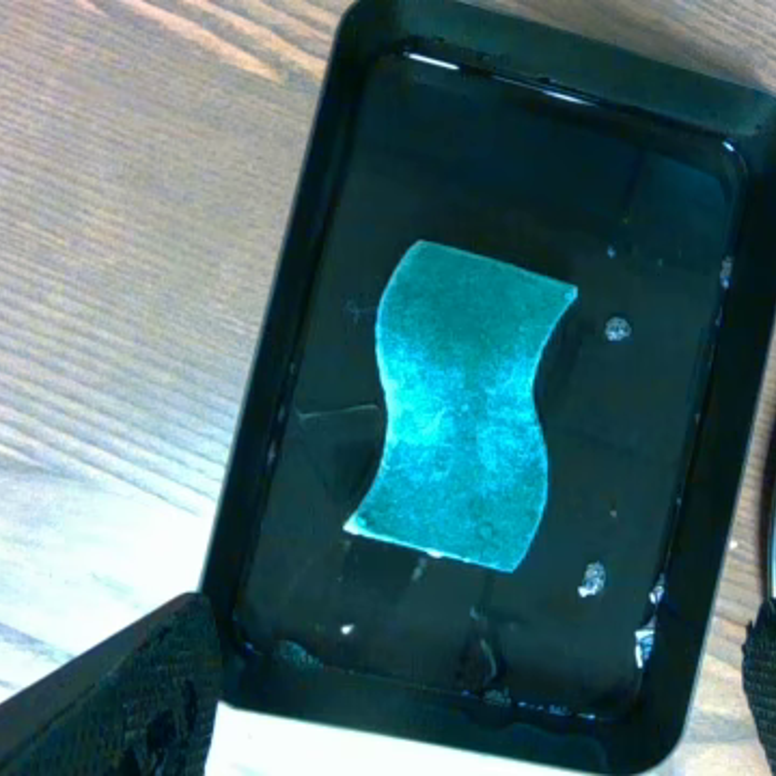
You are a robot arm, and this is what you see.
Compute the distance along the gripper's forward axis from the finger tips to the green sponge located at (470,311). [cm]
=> Roughly 21 cm ahead of the tips.
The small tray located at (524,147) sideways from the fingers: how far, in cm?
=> Approximately 2 cm to the right.
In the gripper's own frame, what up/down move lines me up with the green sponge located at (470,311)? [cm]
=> Move the gripper 3 cm down.
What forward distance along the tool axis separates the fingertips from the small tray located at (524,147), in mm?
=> 240 mm along the approach axis.
